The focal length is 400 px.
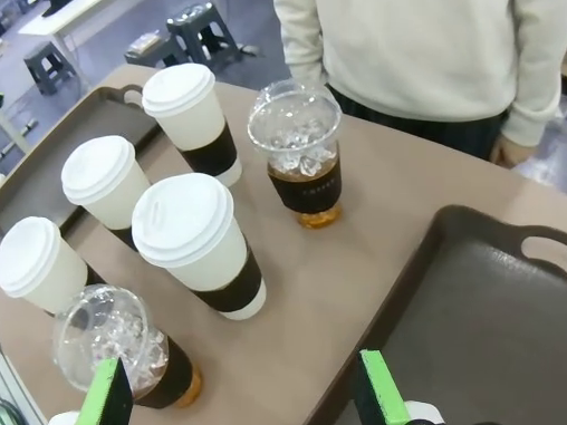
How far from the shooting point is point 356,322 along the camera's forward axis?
397mm

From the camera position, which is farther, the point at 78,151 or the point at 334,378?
the point at 78,151

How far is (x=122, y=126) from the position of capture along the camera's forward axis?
28.34 inches

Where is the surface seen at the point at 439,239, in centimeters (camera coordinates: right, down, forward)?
(16.9, 2.8, 41.6)

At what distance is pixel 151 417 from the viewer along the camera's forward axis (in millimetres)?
383

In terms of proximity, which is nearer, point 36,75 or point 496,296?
point 496,296

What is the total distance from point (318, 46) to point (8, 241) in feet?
1.892

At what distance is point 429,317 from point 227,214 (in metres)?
0.225

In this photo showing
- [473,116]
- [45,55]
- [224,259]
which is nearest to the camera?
[224,259]

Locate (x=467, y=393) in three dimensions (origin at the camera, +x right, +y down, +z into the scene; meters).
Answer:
(0.172, 0.166, 0.323)

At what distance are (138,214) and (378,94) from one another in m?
0.433

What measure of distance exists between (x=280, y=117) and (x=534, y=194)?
32.2cm

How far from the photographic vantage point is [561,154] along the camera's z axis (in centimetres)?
149.5

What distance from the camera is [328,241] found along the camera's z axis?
0.463m

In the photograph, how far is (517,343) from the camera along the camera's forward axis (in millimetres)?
337

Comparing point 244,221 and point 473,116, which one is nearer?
point 244,221

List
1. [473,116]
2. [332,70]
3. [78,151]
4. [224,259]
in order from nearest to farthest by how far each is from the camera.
[224,259], [78,151], [473,116], [332,70]

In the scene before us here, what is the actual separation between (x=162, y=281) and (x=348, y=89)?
42.8 cm

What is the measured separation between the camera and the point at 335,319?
404 millimetres

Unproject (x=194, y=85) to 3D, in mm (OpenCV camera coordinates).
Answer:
(-98, -142, 429)

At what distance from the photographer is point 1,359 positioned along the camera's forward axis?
2.101ft

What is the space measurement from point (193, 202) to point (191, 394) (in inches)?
7.88

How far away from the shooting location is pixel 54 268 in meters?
0.347
